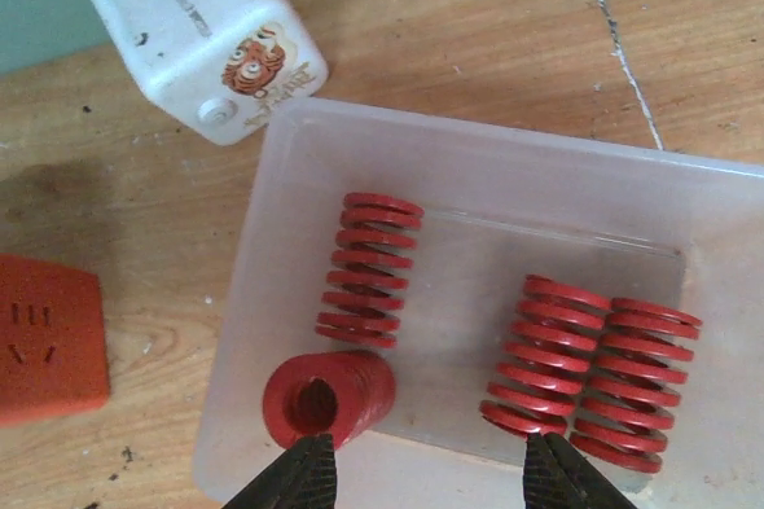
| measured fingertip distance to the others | 9cm |
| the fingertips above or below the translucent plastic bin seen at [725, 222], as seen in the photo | below |
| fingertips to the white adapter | 14cm |
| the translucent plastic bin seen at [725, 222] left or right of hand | right |
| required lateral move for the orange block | left |
